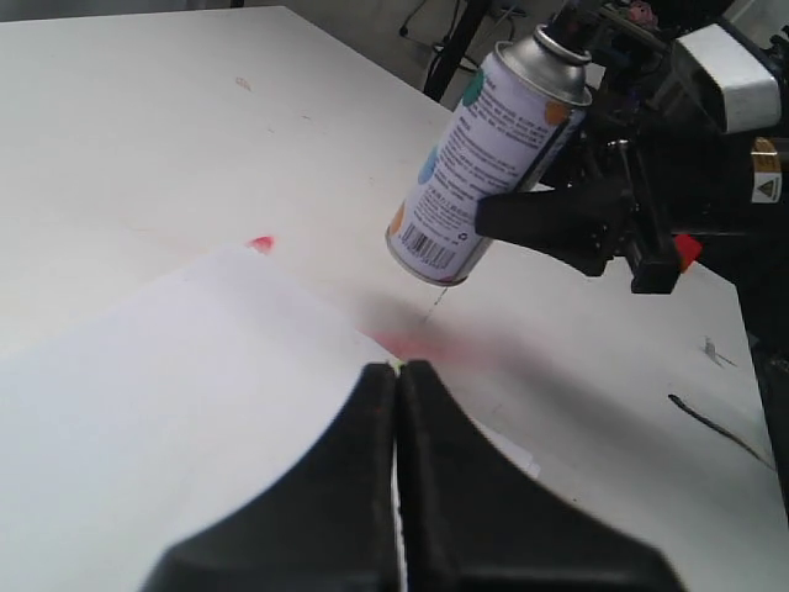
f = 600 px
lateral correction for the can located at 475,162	Right
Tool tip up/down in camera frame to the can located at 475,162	Up
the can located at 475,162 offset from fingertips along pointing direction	199 mm
